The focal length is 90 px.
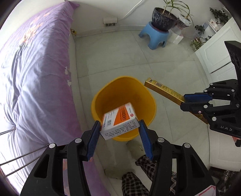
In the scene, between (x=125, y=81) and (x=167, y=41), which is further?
(x=167, y=41)

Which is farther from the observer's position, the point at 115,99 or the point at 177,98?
the point at 115,99

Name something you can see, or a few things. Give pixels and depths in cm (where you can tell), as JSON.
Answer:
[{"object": "long gold box", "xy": [164, 90], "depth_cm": 14.8}, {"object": "orange-and-white medicine box", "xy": [120, 120], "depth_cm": 11.4}, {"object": "purple floral cover", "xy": [34, 72]}, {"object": "white cabinet", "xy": [218, 51]}, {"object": "yellow bin", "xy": [105, 96]}, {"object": "blue stool", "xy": [155, 36], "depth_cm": 71.1}]

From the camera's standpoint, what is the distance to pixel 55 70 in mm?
245

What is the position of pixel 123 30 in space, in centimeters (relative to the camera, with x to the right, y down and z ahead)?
(4.5, -82.3, 88.3)

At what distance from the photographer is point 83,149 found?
6.7 cm

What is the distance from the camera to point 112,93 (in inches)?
18.52

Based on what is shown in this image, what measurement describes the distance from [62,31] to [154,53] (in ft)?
2.843

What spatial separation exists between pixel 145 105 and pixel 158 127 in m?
0.414

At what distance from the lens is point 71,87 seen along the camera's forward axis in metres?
0.333

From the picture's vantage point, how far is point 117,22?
757 millimetres

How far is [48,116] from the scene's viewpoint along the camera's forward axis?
0.193 metres

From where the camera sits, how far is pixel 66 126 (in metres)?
0.232

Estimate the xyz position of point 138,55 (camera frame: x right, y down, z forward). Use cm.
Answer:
(17.8, -42.9, 82.1)

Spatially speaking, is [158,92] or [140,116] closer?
[158,92]

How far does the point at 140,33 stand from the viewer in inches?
33.64

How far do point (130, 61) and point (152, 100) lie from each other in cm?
57.0

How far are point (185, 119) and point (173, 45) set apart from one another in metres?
0.951
